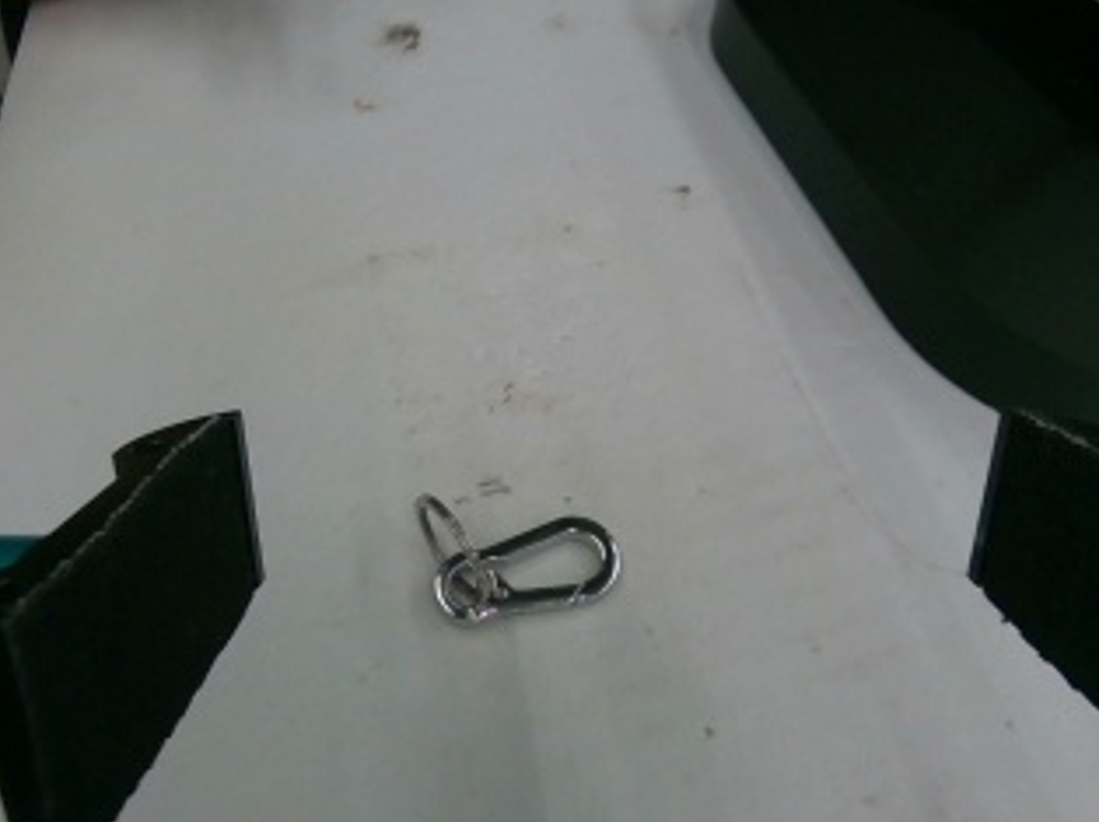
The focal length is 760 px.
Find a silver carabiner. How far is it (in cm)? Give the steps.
Location: (477, 596)
Edge pixels: (437, 557), (610, 584)
Span in pixels = sqrt((610 - 437)^2 + (584 - 557)^2) = 175 px
True span: about 4.6 cm
Depth = focal length * true span / span in pixels = 760 * 4.6 / 175 = 20.0 cm
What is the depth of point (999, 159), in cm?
30.3
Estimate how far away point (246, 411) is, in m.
0.225
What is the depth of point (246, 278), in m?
0.256
